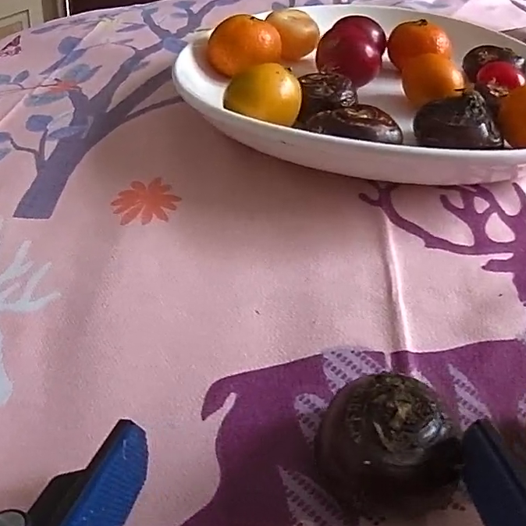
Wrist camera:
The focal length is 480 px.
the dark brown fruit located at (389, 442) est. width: 4 centimetres
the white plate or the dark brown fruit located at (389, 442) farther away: The white plate
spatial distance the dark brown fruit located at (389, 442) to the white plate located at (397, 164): 11 centimetres
